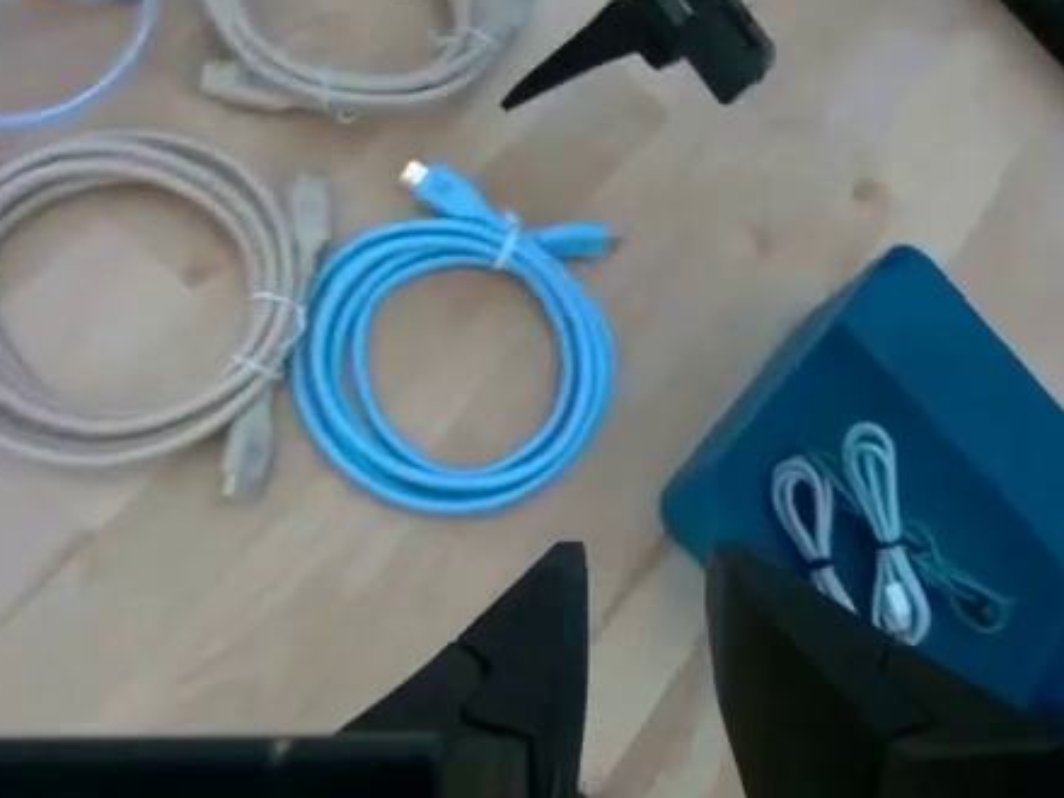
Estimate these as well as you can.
(1) how wide would u say the blue coil seen at (467, 363) is
Give it in millimeters. Return JSON.
Solution: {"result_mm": 146}
(2) From this vantage point, how far off is the blue coil seen at (467, 363) in millimeters? Return JSON.
Solution: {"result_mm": 379}
